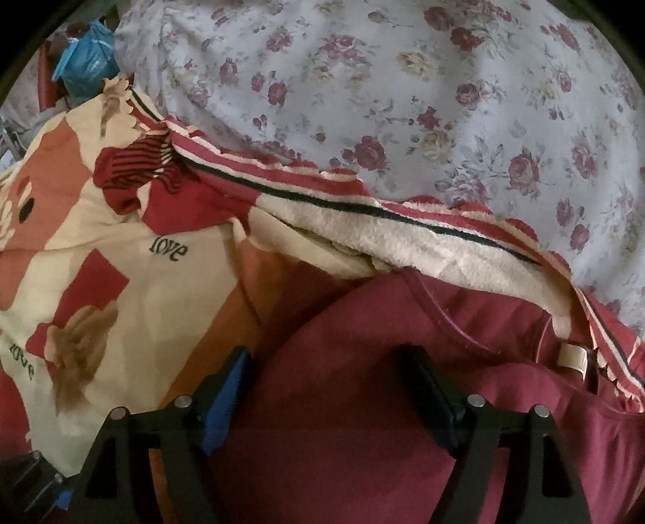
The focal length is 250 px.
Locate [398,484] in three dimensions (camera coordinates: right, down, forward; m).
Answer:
(0.030, 0.080, 0.072)

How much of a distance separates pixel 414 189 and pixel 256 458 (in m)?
0.180

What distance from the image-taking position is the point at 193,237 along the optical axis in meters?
0.169

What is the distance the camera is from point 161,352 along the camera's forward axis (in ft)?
0.390

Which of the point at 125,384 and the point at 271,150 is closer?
the point at 125,384

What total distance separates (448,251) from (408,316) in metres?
0.063

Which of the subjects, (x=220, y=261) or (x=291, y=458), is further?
(x=220, y=261)

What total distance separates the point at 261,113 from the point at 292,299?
0.161m

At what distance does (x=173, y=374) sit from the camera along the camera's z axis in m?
0.114

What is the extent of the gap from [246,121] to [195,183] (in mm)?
74

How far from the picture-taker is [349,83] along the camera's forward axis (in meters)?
0.134

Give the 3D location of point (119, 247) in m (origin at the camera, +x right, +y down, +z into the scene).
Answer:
(-0.190, -0.035, 0.171)

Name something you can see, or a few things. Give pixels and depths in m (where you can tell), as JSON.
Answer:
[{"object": "plush fleece blanket", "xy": [120, 282], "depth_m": 0.152}, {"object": "small cream label", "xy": [571, 356]}, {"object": "pale floral sheet", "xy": [443, 100], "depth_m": 0.114}]

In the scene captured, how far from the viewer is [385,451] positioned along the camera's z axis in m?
0.081

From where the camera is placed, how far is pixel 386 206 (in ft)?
0.499

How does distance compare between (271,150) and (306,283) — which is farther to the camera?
(271,150)

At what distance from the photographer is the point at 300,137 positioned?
0.554 ft

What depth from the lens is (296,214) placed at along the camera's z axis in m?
0.169
